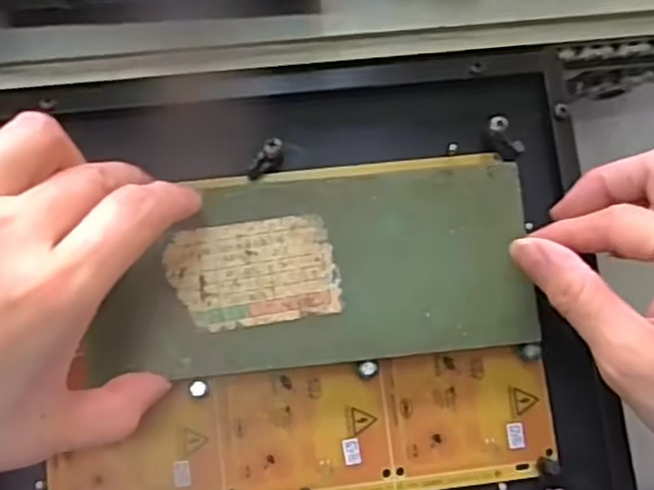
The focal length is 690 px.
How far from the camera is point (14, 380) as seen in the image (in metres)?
0.20

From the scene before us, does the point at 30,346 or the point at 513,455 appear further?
the point at 513,455

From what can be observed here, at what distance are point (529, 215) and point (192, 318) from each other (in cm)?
15.5

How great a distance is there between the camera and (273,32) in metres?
0.32

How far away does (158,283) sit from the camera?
283 mm

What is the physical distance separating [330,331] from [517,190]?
4.03 inches

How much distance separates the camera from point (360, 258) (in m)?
0.29

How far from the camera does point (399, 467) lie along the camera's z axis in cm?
28.8

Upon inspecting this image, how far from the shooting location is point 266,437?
0.936 feet

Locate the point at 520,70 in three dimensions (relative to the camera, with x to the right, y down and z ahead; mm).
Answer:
(88, -80, 319)

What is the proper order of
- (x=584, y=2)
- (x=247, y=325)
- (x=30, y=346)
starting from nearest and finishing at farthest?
(x=30, y=346) < (x=247, y=325) < (x=584, y=2)

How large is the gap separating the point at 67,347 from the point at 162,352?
0.228 feet

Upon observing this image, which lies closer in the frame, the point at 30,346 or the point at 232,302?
the point at 30,346

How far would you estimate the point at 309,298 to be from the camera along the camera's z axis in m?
0.29

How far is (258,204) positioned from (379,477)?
126mm

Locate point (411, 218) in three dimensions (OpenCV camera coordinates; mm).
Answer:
(36, -11, 295)

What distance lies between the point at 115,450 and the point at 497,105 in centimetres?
22.6

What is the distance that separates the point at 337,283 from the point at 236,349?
50mm

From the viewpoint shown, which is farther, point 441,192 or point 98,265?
point 441,192

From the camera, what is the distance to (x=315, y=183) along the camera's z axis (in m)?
0.30

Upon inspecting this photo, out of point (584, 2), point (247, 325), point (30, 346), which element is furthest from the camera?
point (584, 2)

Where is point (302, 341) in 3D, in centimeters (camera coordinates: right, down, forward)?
(-1.0, 4.0, 28.3)

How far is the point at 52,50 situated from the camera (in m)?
0.31
